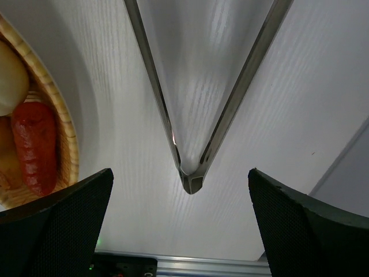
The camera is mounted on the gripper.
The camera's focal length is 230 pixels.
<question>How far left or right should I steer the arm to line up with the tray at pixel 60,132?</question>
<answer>Something like 9.4 cm to the left.</answer>
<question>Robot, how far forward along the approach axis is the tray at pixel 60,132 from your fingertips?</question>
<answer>About 3.9 cm along the axis.</answer>
